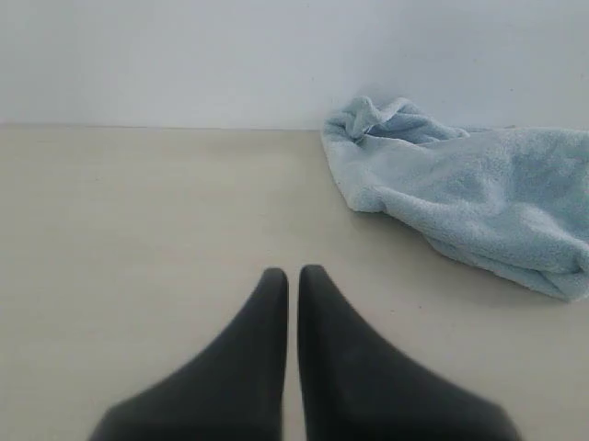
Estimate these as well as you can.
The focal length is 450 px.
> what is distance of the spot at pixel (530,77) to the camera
~63.7 cm.
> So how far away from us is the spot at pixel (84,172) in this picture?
~55.1 cm.
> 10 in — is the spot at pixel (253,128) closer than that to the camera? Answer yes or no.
No.
